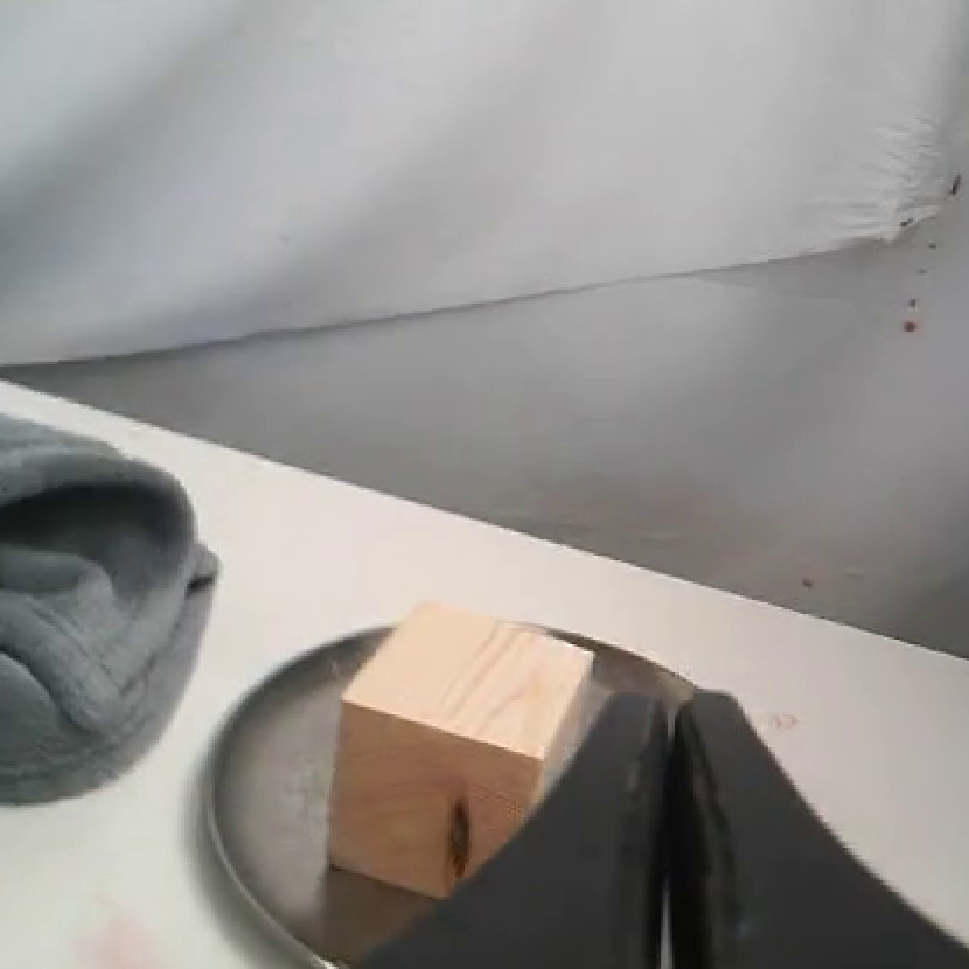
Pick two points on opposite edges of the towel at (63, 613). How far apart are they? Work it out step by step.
Physical size ≈ 15.4 cm
Opposite edges: (63, 433), (63, 795)
Size in the image = 795 - 433 = 362 px
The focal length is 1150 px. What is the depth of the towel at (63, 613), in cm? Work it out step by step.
Depth = focal length × physical size / size in the image = 1150 × 15.4 / 362 = 48.9 cm
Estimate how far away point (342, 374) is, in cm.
105.2
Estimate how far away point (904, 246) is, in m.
0.942
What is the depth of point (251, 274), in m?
1.022
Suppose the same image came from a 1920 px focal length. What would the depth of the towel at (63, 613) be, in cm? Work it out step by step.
Depth = focal length × physical size / size in the image = 1920 × 15.4 / 362 = 81.7 cm
